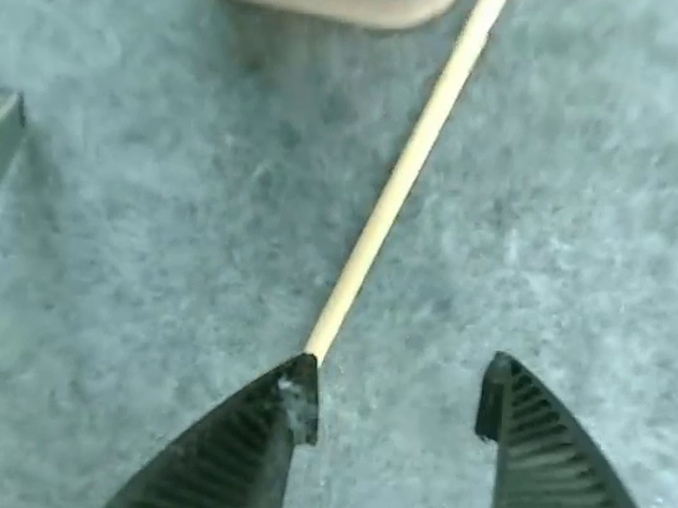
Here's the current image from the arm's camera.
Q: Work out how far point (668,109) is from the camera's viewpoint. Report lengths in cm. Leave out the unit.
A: 13.6
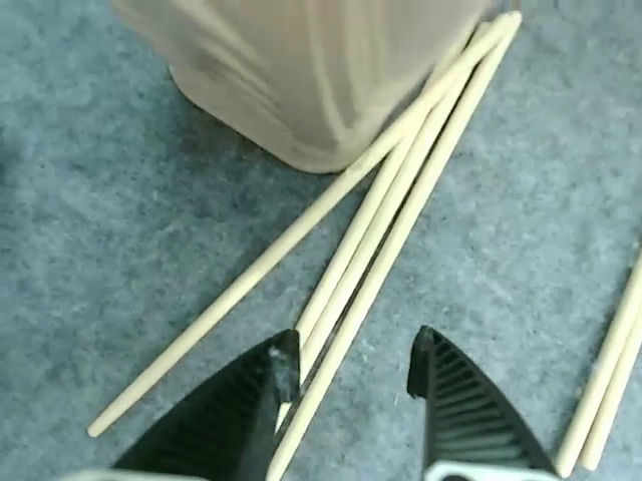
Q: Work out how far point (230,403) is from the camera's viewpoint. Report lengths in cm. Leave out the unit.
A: 9.3
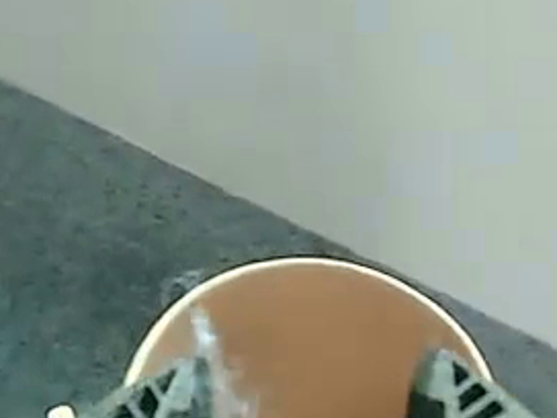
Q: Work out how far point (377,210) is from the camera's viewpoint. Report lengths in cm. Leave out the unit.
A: 44.7
